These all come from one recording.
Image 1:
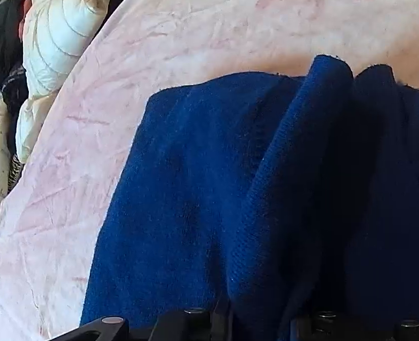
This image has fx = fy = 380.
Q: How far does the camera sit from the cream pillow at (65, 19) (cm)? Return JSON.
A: {"estimate_cm": 68}
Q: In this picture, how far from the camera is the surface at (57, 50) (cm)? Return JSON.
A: {"estimate_cm": 72}
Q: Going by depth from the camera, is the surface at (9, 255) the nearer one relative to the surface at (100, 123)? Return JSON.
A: {"estimate": false}
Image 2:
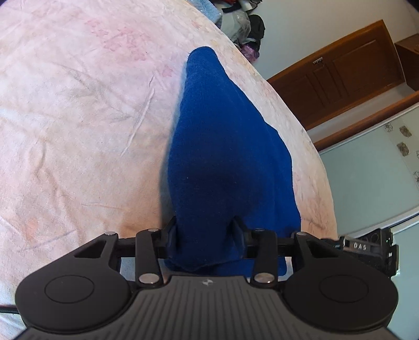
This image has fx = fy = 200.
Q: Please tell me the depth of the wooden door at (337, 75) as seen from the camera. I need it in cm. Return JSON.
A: {"estimate_cm": 177}
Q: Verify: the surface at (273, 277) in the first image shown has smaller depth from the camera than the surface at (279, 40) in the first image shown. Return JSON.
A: {"estimate": true}
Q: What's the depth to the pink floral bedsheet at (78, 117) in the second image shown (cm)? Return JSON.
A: {"estimate_cm": 12}
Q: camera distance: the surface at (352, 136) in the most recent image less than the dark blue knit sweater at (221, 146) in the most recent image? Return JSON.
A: {"estimate": false}
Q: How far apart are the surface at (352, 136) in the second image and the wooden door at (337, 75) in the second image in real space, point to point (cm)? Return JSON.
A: {"estimate_cm": 116}
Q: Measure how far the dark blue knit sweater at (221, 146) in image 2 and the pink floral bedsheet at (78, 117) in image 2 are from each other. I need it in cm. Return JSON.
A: {"estimate_cm": 12}
